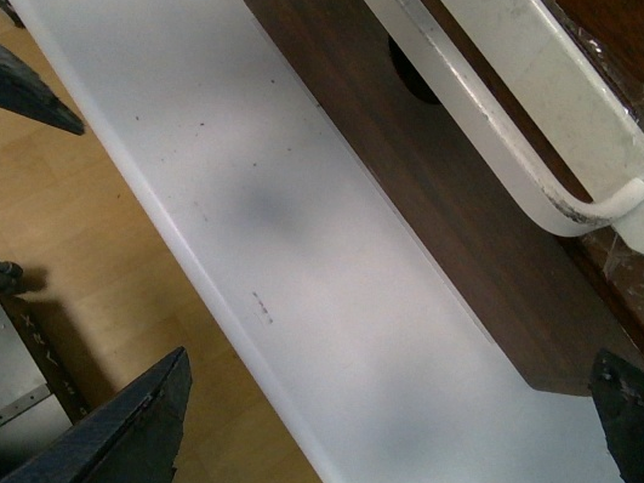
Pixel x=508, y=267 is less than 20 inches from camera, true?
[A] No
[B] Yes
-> B
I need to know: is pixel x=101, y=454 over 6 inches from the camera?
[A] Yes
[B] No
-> B
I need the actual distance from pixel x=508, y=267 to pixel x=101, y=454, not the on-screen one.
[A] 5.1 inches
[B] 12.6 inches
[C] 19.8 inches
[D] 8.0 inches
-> D
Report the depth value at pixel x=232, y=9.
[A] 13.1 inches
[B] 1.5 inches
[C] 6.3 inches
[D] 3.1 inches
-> A
